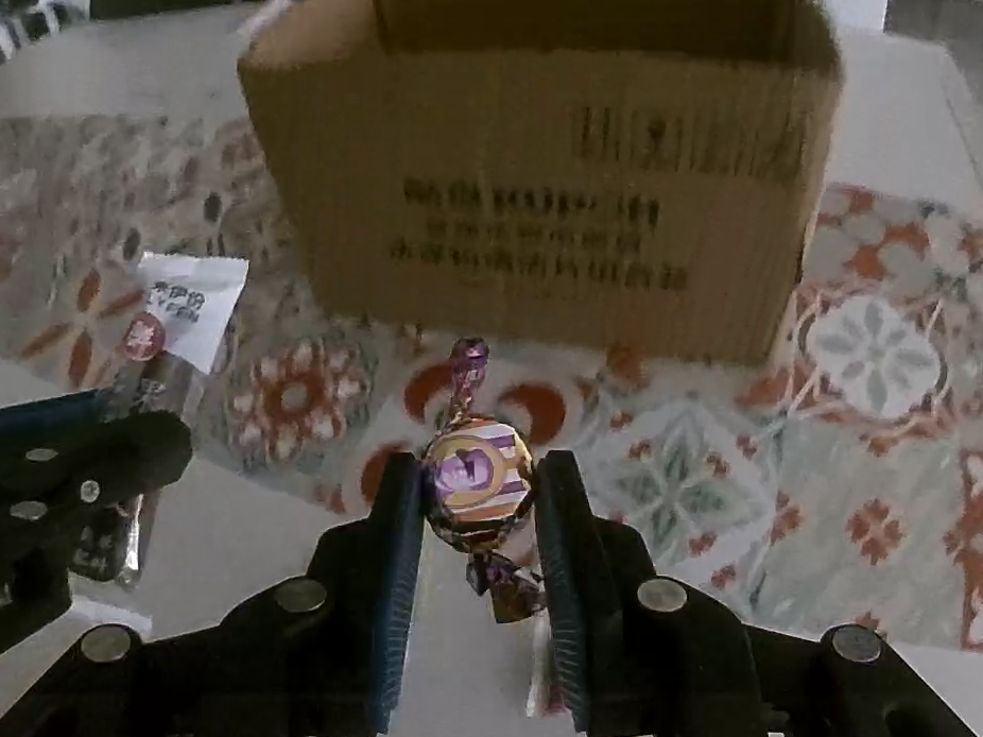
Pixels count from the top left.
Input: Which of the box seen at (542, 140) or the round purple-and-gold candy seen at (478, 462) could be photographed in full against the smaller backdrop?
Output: The round purple-and-gold candy
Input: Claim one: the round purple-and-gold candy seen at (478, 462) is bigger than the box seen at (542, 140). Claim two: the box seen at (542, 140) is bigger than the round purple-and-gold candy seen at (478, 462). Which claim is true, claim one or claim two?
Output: Claim two
